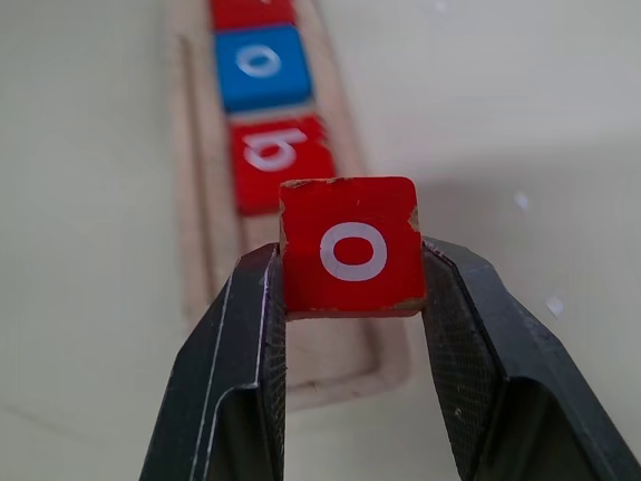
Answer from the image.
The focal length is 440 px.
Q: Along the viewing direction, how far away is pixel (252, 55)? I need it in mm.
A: 159
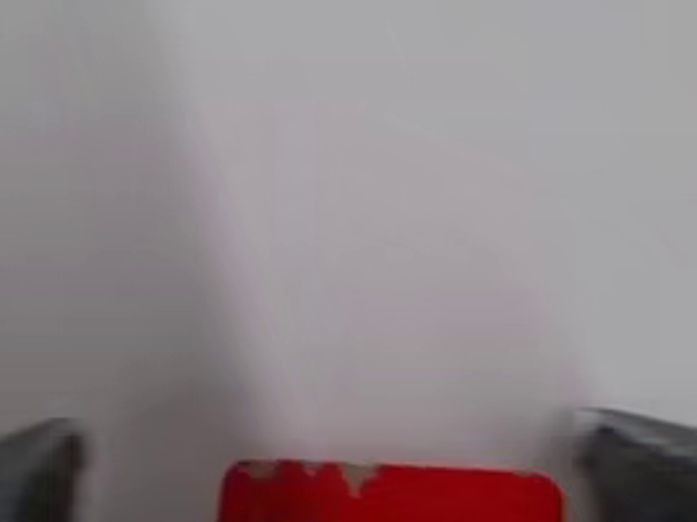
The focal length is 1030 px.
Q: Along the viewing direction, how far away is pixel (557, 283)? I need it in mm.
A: 119
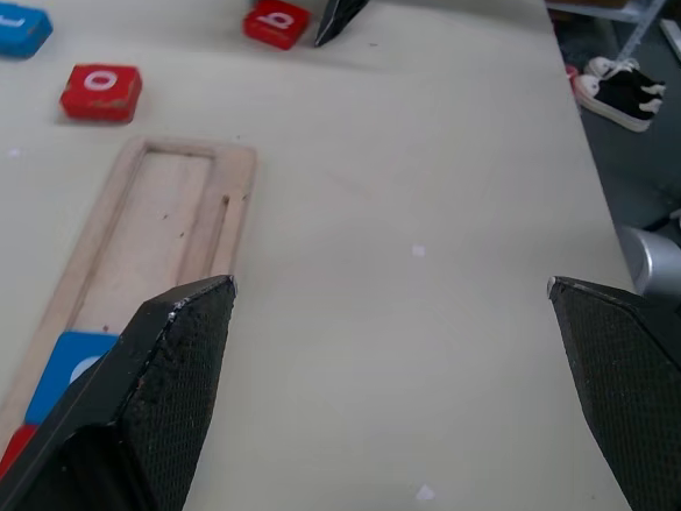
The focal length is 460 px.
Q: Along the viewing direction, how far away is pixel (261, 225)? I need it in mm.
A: 184
